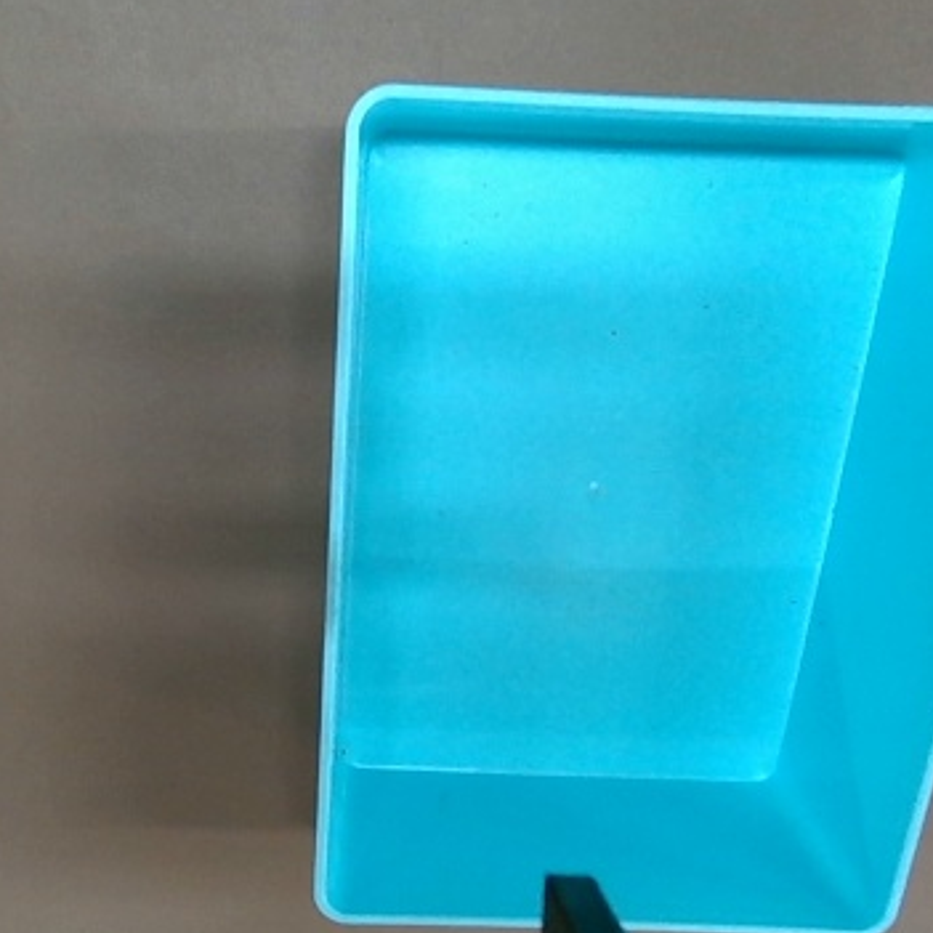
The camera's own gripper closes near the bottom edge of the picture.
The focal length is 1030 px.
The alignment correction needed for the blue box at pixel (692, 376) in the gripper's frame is 17.6 centimetres right and 9.1 centimetres up.
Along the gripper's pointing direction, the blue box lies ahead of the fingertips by 29.3 centimetres.
